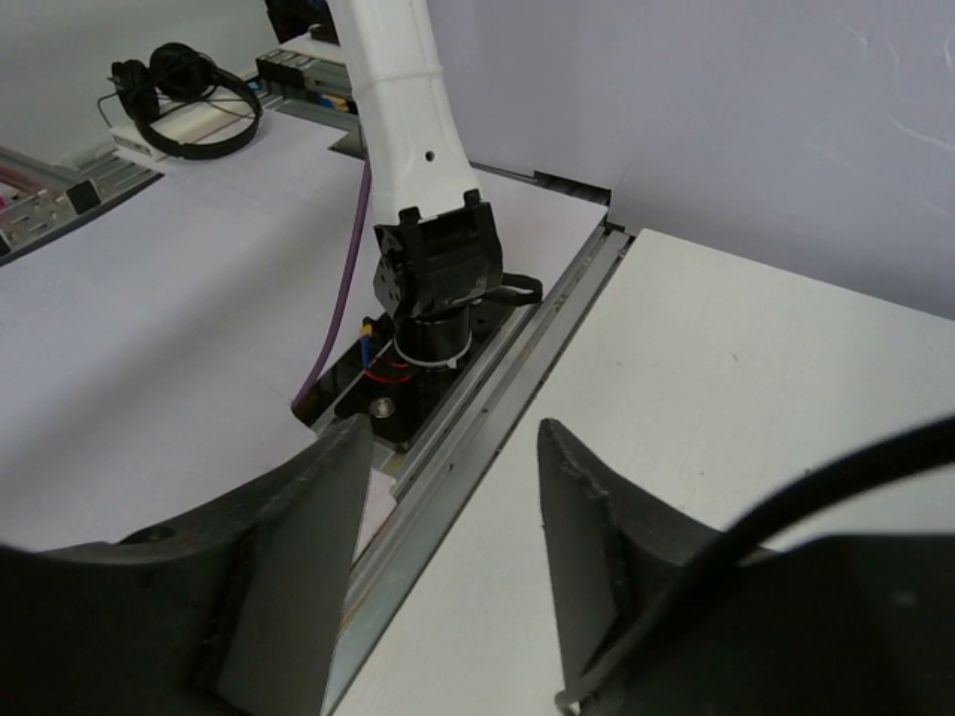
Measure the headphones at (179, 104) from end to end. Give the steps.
Real size ≈ 15.9 cm
Edges: (134, 121), (244, 82)
Size in the image = √((244 - 134)² + (121 - 82)²) = 117 px
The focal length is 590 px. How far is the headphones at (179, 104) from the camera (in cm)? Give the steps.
Distance = focal length · real size / size in the image = 590 · 15.9 / 117 = 80.2 cm
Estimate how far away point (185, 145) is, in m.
0.72
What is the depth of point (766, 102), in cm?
54.3
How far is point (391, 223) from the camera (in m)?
0.38
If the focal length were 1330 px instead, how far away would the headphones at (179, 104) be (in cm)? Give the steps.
Distance = focal length · real size / size in the image = 1330 · 15.9 / 117 = 180.7 cm
